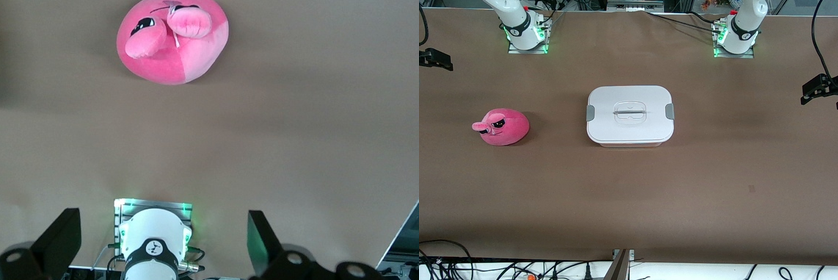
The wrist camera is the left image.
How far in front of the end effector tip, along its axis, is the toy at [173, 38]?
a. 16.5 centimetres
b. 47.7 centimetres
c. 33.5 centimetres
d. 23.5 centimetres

d. 23.5 centimetres

